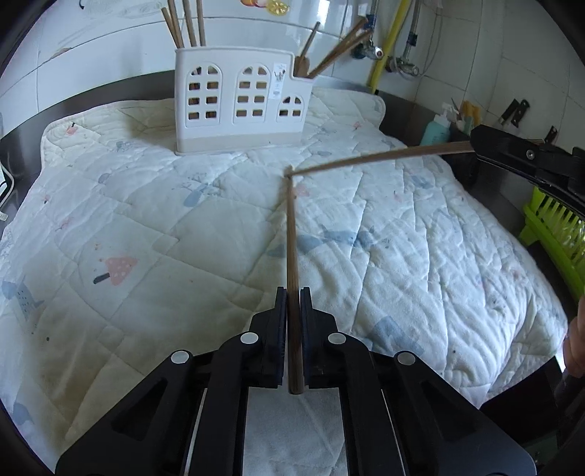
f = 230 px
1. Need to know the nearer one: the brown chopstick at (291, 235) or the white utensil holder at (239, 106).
The brown chopstick.
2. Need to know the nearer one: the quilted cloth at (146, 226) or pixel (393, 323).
Pixel (393, 323).
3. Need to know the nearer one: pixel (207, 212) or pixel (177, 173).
Pixel (207, 212).
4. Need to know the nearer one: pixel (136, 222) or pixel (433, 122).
Pixel (136, 222).
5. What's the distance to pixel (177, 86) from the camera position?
7.7 inches.
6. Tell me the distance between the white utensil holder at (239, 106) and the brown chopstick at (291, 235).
7.6 inches.
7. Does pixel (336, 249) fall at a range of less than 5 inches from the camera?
No.
